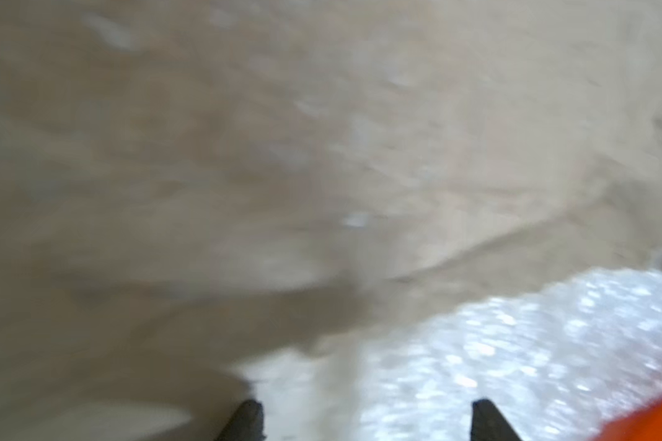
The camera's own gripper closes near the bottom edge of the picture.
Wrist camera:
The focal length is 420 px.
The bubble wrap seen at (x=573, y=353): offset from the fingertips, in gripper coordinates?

right: 7.7 centimetres; down: 3.3 centimetres; forward: 5.1 centimetres

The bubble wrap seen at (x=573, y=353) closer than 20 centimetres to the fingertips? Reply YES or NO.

YES

